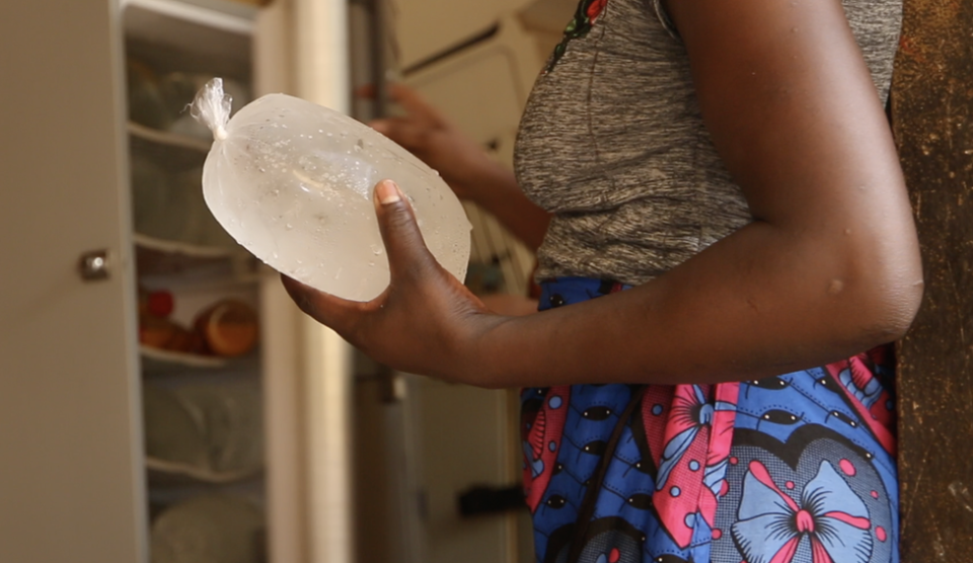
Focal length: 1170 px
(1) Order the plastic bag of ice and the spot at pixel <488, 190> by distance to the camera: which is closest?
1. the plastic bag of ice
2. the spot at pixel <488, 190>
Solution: 1. the plastic bag of ice
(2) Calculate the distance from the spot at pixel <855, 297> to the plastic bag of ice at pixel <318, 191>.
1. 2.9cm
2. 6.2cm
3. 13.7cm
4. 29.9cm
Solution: 4. 29.9cm
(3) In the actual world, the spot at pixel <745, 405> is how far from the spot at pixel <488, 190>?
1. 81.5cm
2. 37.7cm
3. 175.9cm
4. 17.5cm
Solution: 2. 37.7cm
